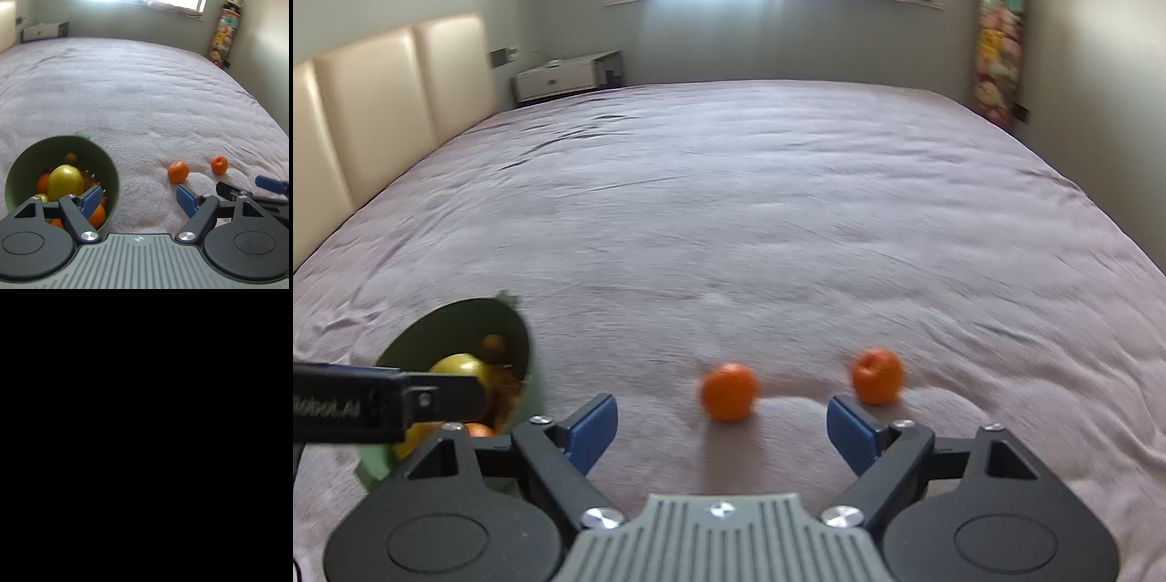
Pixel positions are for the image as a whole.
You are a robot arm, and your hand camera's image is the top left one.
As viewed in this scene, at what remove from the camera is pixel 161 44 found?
6.284ft

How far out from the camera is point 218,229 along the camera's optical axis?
0.198 feet

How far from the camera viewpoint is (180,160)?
1.260 feet

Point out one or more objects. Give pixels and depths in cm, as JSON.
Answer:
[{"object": "yellow apple", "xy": [65, 184], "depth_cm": 21.9}, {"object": "bed", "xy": [137, 100], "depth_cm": 54.1}]

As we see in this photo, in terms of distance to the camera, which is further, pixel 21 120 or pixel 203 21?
pixel 203 21

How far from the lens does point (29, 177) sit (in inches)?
9.73

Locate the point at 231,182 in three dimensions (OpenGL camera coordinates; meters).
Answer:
(0.217, -0.092, -0.364)

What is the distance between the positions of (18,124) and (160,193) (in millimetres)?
416

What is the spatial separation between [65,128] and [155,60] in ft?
2.462

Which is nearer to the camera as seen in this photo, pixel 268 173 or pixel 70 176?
pixel 70 176

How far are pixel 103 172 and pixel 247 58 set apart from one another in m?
2.263

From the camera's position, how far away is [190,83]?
0.760 m

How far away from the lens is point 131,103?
0.521 m

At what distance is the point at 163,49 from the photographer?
118.0 cm

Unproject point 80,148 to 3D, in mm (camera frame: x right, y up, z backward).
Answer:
(-115, -7, -286)

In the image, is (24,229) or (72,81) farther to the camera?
(72,81)

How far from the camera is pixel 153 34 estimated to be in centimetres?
180.4

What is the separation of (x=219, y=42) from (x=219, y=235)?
2.516 meters
